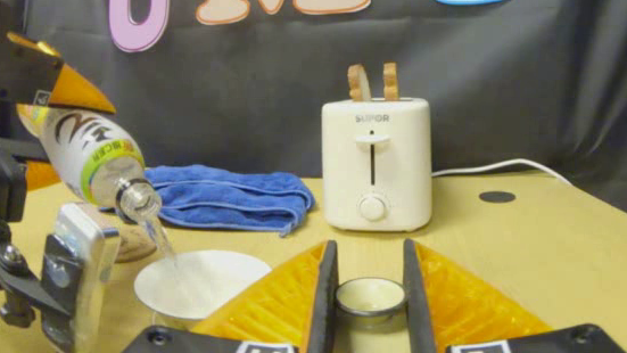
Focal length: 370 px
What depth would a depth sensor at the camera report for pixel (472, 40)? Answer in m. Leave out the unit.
0.661
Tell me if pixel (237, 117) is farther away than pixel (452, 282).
Yes.
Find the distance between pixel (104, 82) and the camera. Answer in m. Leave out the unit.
0.938
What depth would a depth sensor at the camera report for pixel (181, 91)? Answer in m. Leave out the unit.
0.881
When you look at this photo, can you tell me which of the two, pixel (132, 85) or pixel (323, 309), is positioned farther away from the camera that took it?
pixel (132, 85)
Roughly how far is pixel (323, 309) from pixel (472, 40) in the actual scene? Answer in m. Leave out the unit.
0.740
